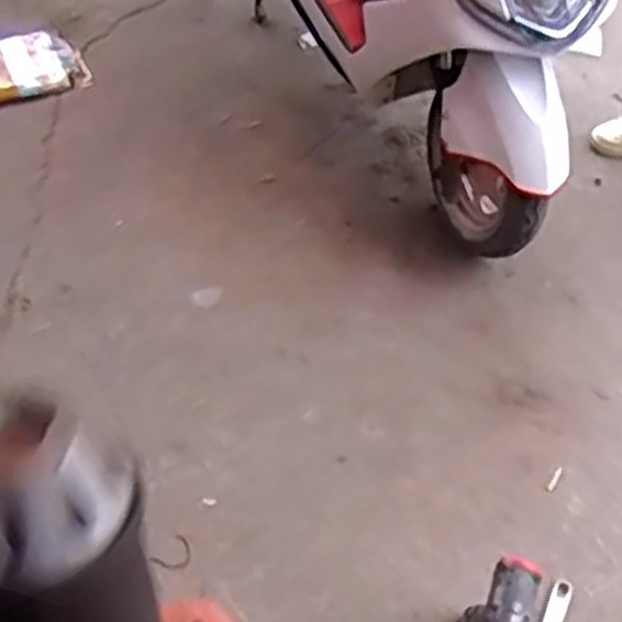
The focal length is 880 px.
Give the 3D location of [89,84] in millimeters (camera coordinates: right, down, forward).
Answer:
(-453, -462, 1838)

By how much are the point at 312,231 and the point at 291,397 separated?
0.343m

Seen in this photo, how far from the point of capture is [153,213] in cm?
169.1

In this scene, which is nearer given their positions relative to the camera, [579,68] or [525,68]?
[525,68]

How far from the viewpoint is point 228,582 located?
1356mm

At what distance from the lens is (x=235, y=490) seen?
144.9 centimetres

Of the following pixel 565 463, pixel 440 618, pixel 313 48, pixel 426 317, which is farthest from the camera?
pixel 313 48

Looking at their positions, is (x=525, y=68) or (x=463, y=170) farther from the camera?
(x=463, y=170)

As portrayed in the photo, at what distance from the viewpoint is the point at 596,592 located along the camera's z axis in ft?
4.442

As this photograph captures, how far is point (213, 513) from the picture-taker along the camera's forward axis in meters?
1.425

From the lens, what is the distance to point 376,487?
4.762 feet

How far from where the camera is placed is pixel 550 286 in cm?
163.6

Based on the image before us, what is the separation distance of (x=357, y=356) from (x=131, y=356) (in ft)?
1.327

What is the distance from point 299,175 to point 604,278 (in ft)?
2.044

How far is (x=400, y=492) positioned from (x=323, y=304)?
386 mm

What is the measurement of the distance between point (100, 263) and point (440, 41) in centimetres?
70.7

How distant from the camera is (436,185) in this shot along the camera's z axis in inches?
64.00

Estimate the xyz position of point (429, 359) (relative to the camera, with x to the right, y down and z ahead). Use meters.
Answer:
(0.209, 0.087, 1.564)

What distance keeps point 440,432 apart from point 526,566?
364mm

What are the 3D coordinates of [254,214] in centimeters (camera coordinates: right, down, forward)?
(-10.9, -18.4, 171.5)

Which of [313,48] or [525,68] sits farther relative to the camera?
[313,48]

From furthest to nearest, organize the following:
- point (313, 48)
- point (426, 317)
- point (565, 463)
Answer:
point (313, 48) > point (426, 317) > point (565, 463)

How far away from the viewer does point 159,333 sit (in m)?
1.595
